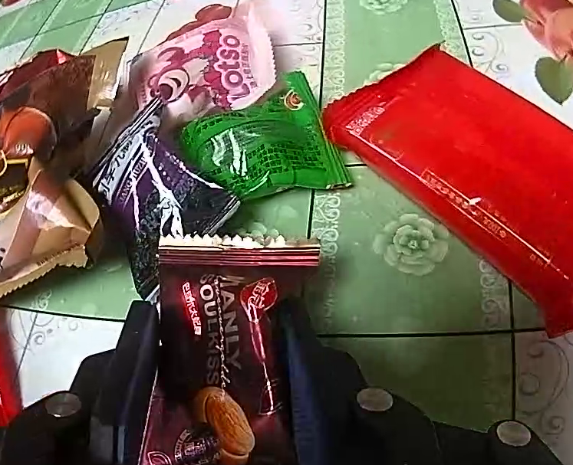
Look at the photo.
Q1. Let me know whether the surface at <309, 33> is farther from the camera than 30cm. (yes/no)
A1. no

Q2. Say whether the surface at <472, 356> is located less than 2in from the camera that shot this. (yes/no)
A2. no

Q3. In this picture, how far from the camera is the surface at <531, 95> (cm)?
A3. 15.2cm

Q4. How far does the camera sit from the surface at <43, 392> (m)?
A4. 0.136m

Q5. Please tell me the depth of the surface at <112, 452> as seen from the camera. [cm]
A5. 6.7cm

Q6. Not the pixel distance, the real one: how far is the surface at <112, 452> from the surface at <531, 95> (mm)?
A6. 169mm

